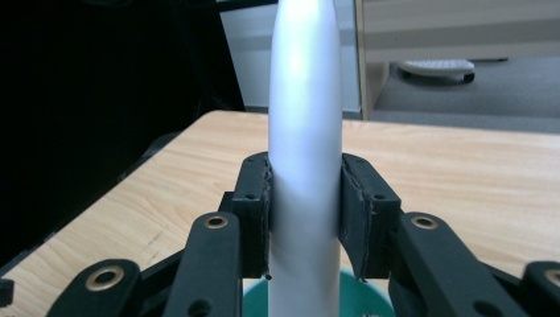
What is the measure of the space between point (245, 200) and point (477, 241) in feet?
0.828

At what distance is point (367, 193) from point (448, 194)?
10.24 inches

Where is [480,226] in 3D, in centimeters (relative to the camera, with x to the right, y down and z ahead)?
(17.8, 6.1, 25.2)

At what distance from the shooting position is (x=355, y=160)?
9.5 centimetres

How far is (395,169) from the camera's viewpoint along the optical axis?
0.332 m

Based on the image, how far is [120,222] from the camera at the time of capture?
36.3 cm

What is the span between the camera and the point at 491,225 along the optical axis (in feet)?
0.823

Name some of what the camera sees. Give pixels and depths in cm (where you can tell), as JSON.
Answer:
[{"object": "mug", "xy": [359, 297]}, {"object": "toothbrush", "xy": [304, 152], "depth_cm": 8.6}]

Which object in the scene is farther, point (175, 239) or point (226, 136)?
point (226, 136)

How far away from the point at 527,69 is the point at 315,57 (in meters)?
2.201

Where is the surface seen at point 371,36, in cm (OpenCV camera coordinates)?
(42.6, -56.2, 131.9)

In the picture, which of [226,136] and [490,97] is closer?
[226,136]

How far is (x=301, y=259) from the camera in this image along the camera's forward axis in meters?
0.088

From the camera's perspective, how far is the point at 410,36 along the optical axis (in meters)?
1.268

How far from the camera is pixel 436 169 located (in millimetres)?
318

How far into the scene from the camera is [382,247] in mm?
74

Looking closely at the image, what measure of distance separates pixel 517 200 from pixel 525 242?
0.159 feet

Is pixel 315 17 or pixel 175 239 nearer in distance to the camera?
pixel 315 17
